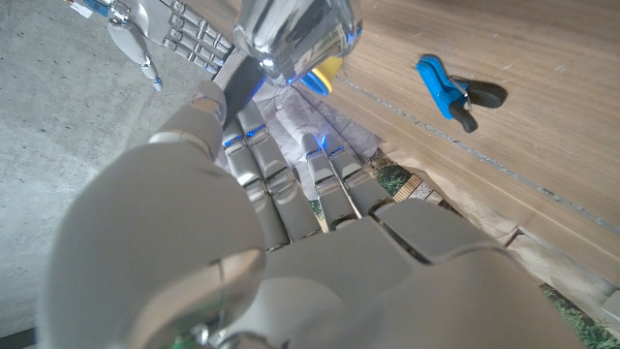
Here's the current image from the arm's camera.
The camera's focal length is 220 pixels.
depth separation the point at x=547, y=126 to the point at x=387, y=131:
331 mm
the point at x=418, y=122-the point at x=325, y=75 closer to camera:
The point at x=325, y=75
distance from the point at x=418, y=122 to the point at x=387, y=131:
169 mm
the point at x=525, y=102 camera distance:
167 mm
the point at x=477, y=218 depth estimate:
501 mm
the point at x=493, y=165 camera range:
295 mm
